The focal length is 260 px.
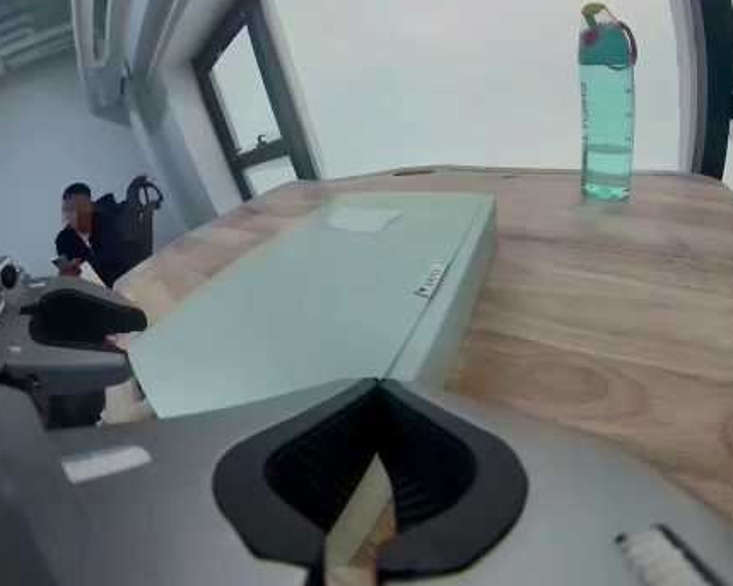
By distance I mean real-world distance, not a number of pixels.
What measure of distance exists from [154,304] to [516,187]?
27.44 inches

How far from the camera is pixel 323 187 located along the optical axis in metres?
0.74

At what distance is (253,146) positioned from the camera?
1544mm

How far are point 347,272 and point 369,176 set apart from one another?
599 millimetres

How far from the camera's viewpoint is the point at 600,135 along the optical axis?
0.23 meters

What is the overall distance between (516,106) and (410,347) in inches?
33.96

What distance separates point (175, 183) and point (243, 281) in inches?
103.76

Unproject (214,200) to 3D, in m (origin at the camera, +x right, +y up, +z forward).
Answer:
(-1.190, 0.679, 1.744)

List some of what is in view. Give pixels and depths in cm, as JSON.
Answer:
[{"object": "folder", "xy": [325, 282], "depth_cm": 18.9}]

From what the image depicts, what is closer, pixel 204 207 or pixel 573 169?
pixel 573 169

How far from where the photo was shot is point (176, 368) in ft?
0.54

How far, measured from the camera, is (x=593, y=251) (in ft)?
0.69

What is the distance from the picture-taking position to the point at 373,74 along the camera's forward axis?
78.6 centimetres

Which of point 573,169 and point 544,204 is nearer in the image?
point 544,204

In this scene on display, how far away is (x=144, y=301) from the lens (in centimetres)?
44.8

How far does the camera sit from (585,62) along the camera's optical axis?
18.0 centimetres

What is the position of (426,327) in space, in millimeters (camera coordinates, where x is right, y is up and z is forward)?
(34, -20, 145)

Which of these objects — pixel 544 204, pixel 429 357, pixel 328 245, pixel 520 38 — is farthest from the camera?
pixel 520 38
